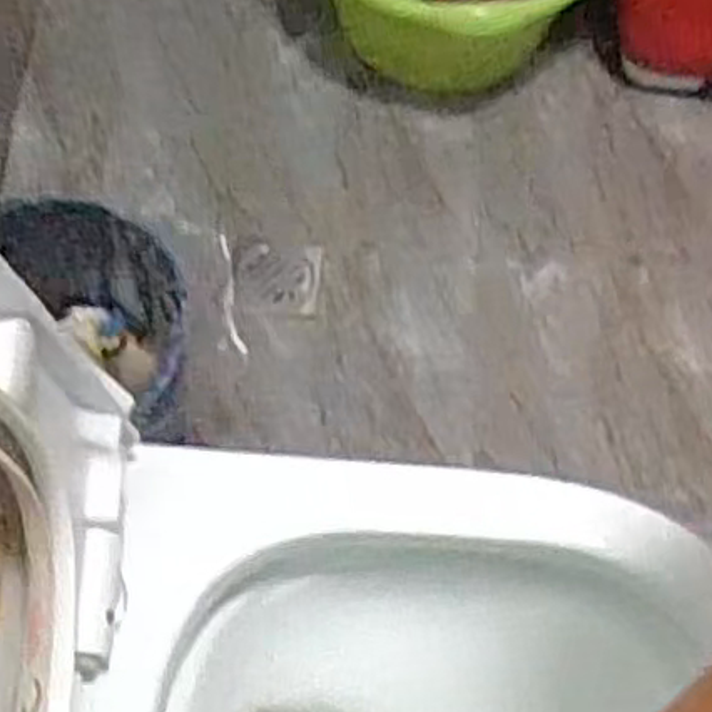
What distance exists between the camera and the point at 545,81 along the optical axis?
1289mm

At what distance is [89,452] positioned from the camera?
1.838 ft

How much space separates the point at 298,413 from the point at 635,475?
35.7 centimetres

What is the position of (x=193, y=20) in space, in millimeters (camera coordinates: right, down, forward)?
(-199, -405, 1317)

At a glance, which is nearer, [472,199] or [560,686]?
[560,686]

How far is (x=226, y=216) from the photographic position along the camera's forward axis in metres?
1.202

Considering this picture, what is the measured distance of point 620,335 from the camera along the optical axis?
115.1 cm

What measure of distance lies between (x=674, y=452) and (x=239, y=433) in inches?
17.84

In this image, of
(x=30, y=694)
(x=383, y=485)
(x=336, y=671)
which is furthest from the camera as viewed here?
(x=336, y=671)

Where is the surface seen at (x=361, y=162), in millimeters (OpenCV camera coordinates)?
(7, -222, 1241)

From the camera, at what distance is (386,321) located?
3.806 feet

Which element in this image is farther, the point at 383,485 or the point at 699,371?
the point at 699,371

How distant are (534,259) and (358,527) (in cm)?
63.1

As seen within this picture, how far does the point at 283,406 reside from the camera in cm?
110.4

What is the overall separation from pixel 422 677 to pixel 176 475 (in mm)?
244

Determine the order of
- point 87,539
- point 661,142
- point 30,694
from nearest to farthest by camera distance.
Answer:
1. point 30,694
2. point 87,539
3. point 661,142

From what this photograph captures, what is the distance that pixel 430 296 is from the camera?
1.173m

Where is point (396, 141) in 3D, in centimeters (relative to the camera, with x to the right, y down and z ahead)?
(4.8, -24.9, 125.2)

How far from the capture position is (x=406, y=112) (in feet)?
4.185

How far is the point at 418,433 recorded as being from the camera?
1.094m

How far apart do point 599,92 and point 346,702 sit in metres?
0.846

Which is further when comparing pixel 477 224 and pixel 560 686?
pixel 477 224

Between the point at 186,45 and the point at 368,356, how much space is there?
0.476 metres
